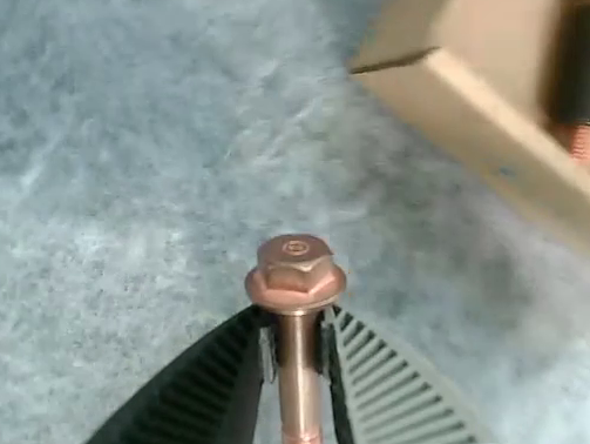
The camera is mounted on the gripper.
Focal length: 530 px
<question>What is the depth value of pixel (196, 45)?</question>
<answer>5.8 inches.</answer>
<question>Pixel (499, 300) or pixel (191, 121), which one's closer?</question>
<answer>Pixel (191, 121).</answer>
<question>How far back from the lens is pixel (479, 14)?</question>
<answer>6.2 inches.</answer>
